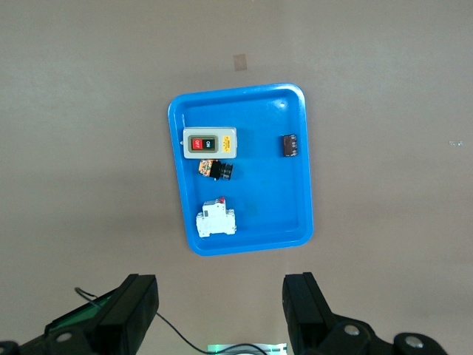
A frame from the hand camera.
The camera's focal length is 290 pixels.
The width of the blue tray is 26.2 centimeters.
